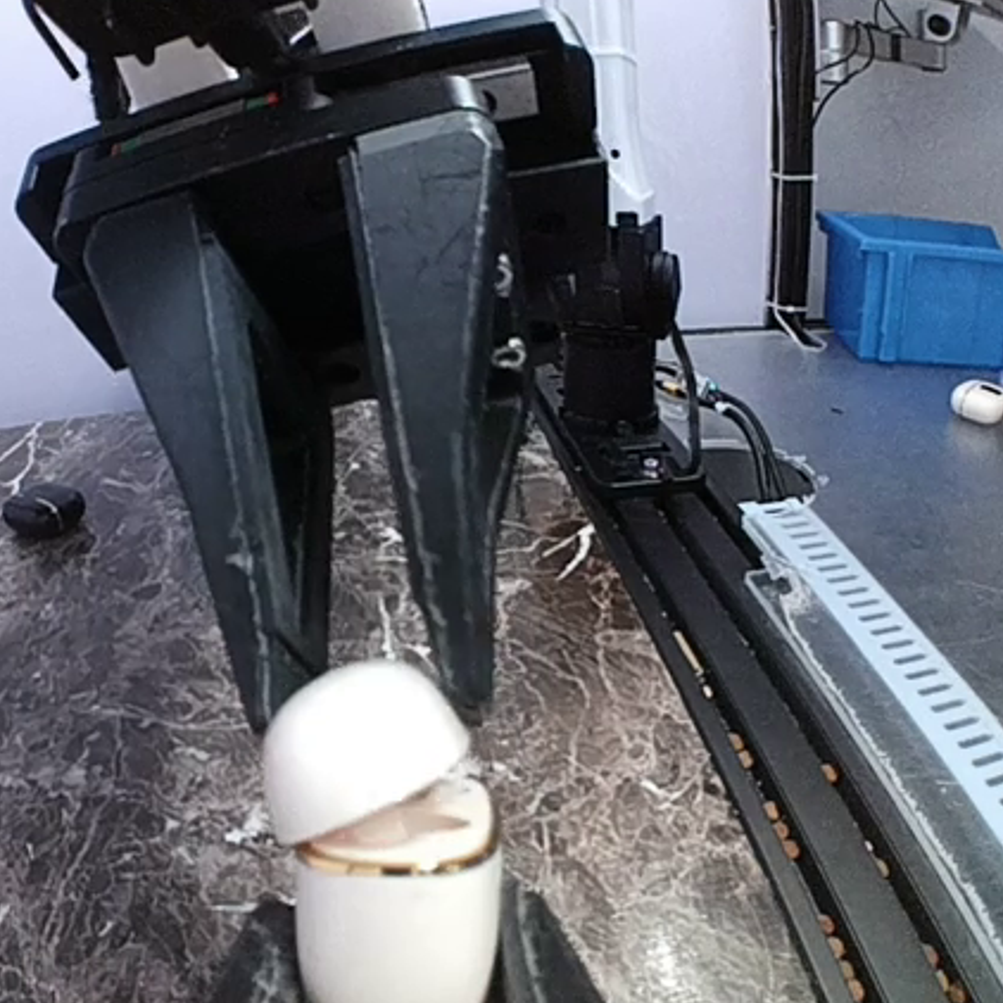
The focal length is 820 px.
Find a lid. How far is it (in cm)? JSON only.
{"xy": [367, 735], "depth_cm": 8.1}
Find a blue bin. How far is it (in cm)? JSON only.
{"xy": [932, 293], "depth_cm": 57.8}
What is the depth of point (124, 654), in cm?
36.7
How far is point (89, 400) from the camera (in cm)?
74.3
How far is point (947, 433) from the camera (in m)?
0.49
